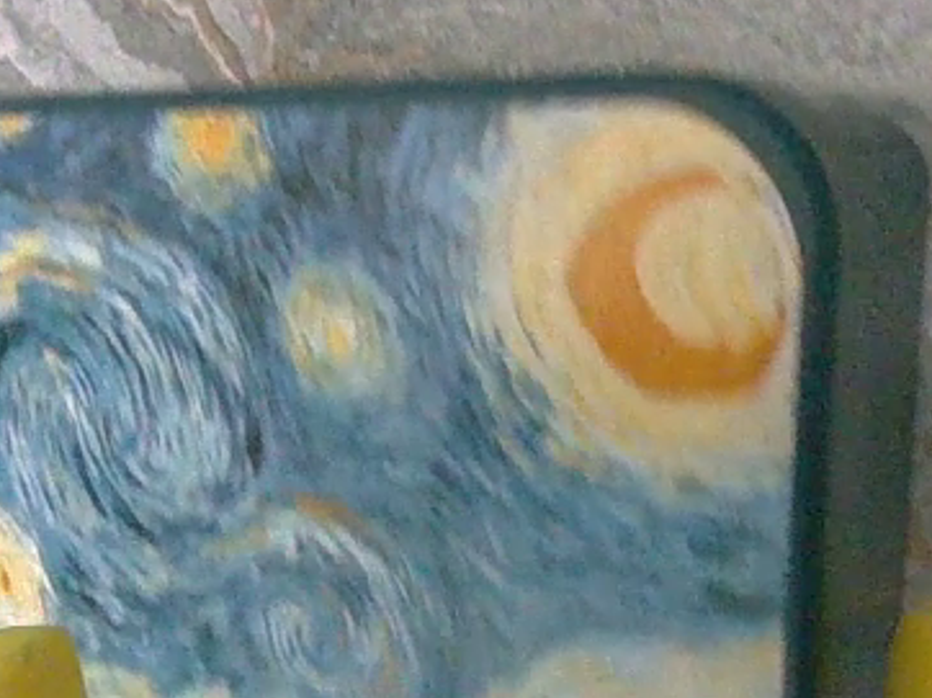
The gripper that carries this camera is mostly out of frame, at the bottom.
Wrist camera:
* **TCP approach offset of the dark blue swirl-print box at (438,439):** 15 millimeters.
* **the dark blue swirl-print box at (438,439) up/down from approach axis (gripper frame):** Up by 16 millimeters.
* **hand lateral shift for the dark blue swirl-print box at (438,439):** Left by 5 millimeters.
